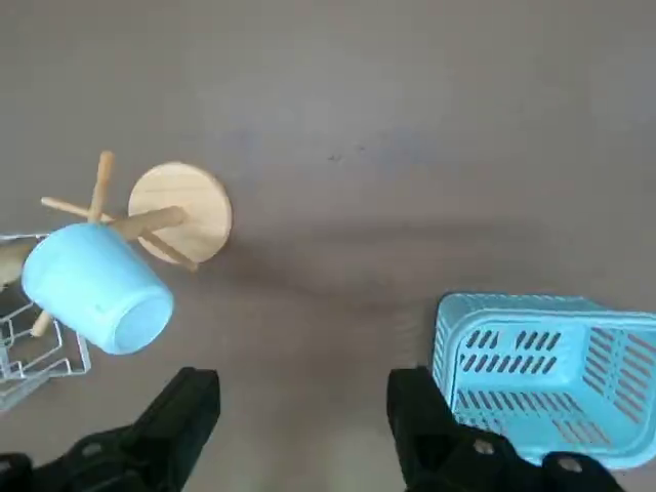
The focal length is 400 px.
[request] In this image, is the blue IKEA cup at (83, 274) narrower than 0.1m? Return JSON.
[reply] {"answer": true}
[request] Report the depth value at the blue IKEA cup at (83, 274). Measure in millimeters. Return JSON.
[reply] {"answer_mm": 266}
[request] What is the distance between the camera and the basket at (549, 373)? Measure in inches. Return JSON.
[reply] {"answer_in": 24.9}
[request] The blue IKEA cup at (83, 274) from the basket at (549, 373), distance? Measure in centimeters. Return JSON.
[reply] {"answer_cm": 66.1}
